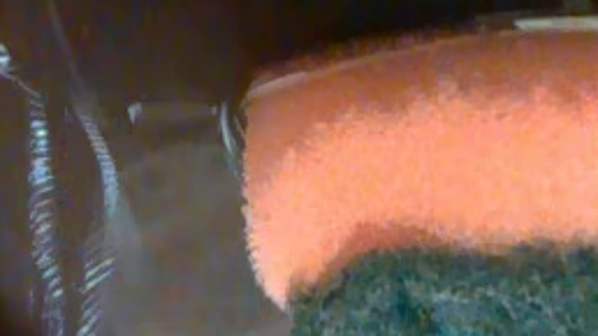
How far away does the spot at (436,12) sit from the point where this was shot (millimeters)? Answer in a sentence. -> The spot at (436,12) sits 73 mm from the camera.
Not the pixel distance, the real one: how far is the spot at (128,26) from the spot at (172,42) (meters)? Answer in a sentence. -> The spot at (128,26) and the spot at (172,42) are 0.004 m apart.
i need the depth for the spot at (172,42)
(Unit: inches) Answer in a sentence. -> The distance from the camera to the spot at (172,42) is 3.0 in.
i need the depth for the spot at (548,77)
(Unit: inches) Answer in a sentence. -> The spot at (548,77) lies at roughly 2.5 in from the camera.
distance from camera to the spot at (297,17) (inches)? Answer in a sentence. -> The range from the camera to the spot at (297,17) is 2.9 in.
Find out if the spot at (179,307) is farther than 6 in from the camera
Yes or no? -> No
